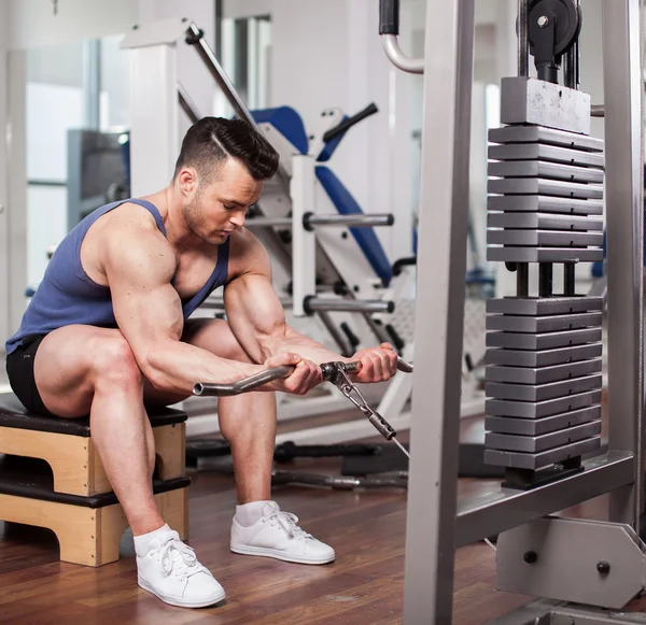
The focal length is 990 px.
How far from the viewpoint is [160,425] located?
2488mm

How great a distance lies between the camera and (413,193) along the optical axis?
823cm

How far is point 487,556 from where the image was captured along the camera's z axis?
238 centimetres

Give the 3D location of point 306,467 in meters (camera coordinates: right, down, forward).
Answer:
(-0.06, 0.54, 3.47)

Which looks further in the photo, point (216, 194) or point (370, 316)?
point (370, 316)

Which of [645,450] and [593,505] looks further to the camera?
[593,505]

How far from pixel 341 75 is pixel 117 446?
3481 mm

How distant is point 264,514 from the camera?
2414mm

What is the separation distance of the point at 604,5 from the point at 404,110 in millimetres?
3918

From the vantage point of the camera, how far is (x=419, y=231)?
1466 mm

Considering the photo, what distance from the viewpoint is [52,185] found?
700 cm

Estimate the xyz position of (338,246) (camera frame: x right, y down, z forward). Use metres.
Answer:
(0.07, -0.28, 4.25)

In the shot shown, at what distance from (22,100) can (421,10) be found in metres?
2.78

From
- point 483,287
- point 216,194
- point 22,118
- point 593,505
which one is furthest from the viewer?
point 483,287

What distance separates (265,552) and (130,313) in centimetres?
68

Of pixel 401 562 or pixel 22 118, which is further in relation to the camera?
pixel 22 118

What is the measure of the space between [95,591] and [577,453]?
1.04m

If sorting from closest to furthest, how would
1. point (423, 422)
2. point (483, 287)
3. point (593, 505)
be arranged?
point (423, 422)
point (593, 505)
point (483, 287)

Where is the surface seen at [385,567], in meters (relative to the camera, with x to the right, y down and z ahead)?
(0.15, 0.59, 2.29)

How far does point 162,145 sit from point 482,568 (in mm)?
1734

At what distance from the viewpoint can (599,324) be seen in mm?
2023

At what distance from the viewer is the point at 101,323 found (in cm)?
238

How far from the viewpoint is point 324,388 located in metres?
5.33
